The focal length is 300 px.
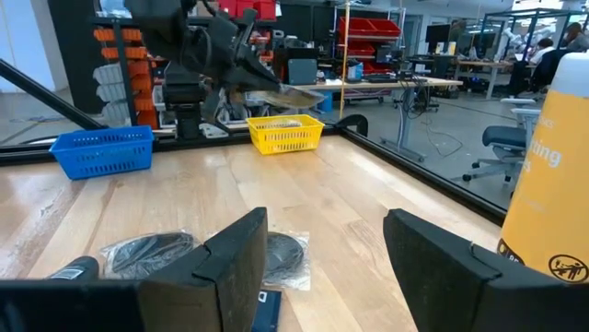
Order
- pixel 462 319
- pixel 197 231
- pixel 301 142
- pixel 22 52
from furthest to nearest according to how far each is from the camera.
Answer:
pixel 22 52
pixel 301 142
pixel 197 231
pixel 462 319

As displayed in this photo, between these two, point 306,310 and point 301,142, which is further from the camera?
point 301,142

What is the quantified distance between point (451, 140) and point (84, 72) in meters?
4.009

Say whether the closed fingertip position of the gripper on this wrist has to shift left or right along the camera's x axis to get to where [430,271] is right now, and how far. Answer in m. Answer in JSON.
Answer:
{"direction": "right", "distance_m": 0.024}

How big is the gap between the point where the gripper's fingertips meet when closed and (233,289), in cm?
4.8

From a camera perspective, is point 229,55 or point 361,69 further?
point 361,69

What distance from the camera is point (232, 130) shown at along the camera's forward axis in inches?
27.95

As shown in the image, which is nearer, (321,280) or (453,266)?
(453,266)

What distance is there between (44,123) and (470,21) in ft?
19.044

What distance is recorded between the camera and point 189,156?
0.621 meters

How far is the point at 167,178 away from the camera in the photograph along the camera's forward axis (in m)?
0.517

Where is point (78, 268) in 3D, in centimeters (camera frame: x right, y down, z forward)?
(-19.4, 8.9, 26.7)

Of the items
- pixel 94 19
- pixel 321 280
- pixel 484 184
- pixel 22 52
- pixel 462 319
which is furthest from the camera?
pixel 22 52

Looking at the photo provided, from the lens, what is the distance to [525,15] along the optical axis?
4.021 meters

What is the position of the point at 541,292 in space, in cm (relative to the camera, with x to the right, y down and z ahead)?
(3.8, 1.9, 4.6)

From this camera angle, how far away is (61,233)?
1.190ft

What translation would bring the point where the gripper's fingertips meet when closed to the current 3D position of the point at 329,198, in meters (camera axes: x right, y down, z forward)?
(0.041, 0.026, 0.349)

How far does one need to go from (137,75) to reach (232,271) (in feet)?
8.639

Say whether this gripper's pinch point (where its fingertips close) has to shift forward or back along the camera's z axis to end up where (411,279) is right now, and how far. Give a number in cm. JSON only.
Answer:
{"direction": "back", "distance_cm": 2.2}

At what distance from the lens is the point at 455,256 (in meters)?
0.069

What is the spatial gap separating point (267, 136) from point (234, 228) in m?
0.531

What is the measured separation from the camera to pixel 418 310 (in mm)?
84

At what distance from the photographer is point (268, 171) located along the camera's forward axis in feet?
1.803

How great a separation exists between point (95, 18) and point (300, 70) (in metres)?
1.481

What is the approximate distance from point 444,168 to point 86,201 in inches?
106.44

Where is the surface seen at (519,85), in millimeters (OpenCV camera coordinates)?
(3038, -1140, 4058)

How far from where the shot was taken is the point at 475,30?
4487 mm
